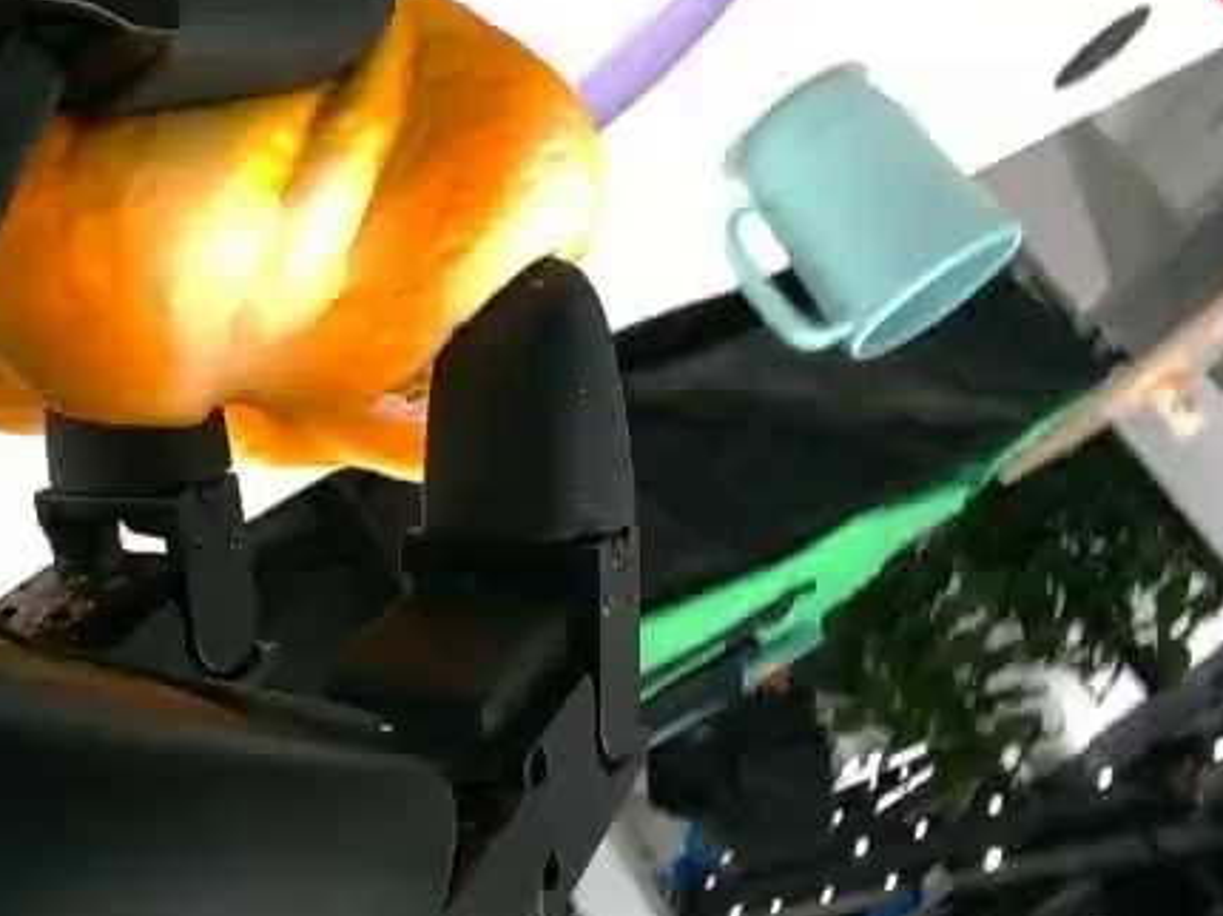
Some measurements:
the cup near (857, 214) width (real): 0.112m
